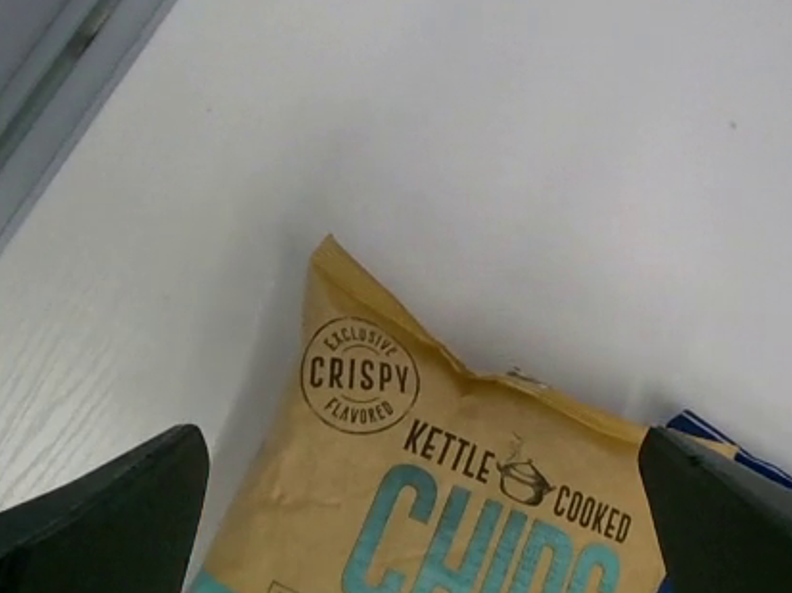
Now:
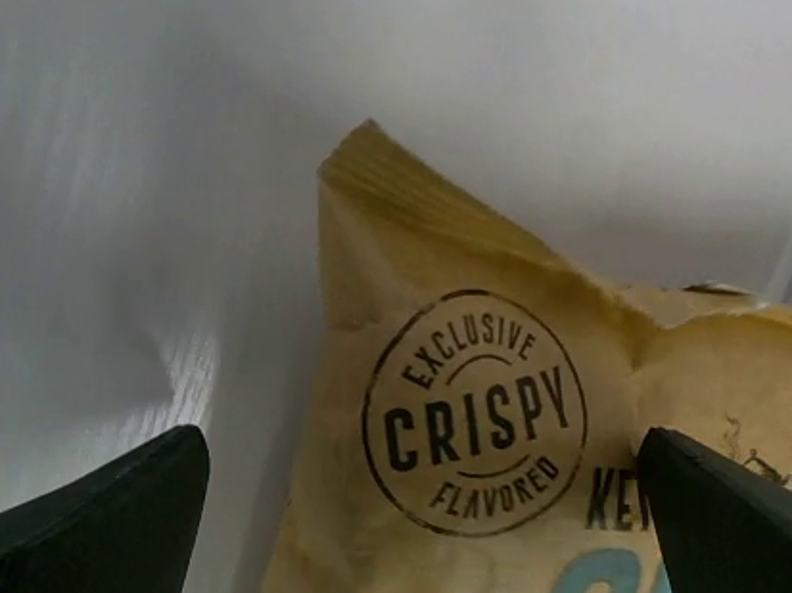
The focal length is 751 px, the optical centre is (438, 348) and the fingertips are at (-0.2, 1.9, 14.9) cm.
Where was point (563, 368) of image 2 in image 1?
[410, 369]
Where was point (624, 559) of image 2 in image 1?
[426, 478]
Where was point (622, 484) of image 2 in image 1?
[431, 433]
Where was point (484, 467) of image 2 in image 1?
[354, 396]
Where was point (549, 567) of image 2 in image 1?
[381, 464]
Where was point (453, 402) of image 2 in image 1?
[345, 360]
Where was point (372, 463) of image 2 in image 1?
[302, 381]
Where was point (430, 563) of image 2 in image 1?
[319, 440]
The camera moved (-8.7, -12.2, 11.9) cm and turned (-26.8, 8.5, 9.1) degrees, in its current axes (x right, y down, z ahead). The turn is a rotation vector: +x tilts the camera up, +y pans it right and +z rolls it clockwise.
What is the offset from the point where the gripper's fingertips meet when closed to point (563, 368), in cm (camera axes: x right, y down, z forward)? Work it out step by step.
Same point in image 1: (410, 369)
Lens distortion: small
With the camera's turn undone = (410, 369) rotated by (26.8, -8.5, -9.1) degrees = (260, 7)
Parallax in y = 7 - 368 = -361 px
Pixels from centre = 7 - 348 = -341 px
Depth = (focal length * move down - pixels from centre * move ahead) / parallax = (751 * (-12.2) - (-341) * 11.9) / (-361) = (-9162.2 - (-4057.9)) / (-361) = -5104.3 / (-361) = 14.1 cm
Right of the camera = (x - centre x) * depth / focal length = (563 - 438) * 14.1 / 751 = 2.3 cm
Down from the camera = (y - centre y) * depth / focal length = (368 - 348) * 14.1 / 751 = 0.4 cm
Offset = (right, down, depth) - fingertips = (2.3, 0.4, 14.1) - (-0.2, 1.9, 14.9) = (2.5, -1.5, -0.8) cm
Is that point where the fingertips would close? maybe
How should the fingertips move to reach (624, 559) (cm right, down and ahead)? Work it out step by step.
Same point in image 1: (426, 478)
Lens distortion: small
With the camera's turn undone = (426, 478) rotated by (26.8, -8.5, -9.1) degrees = (302, 129)
Parallax in y = 129 - 559 = -430 px
Pixels from centre = 129 - 348 = -219 px
Depth = (focal length * move down - pixels from centre * move ahead) / parallax = (751 * (-12.2) - (-219) * 11.9) / (-430) = (-9162.2 - (-2606.1)) / (-430) = -6556.1 / (-430) = 15.2 cm
Right of the camera = (x - centre x) * depth / focal length = (624 - 438) * 15.2 / 751 = 3.8 cm
Down from the camera = (y - centre y) * depth / focal length = (559 - 348) * 15.2 / 751 = 4.3 cm
Offset = (right, down, depth) - fingertips = (3.8, 4.3, 15.2) - (-0.2, 1.9, 14.9) = (4.0, 2.4, 0.3) cm
Is that point where the fingertips would close? maybe
